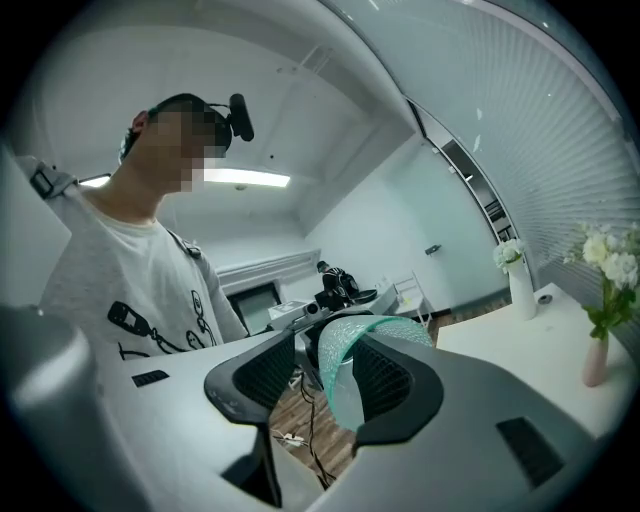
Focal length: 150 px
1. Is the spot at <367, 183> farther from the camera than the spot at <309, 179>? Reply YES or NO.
NO.
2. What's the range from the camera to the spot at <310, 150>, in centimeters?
228 centimetres.
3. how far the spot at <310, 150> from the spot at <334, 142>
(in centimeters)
48 centimetres.
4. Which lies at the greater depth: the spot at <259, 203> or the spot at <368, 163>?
The spot at <259, 203>.
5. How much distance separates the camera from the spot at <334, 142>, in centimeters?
231 centimetres.
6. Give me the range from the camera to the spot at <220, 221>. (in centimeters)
253 centimetres.
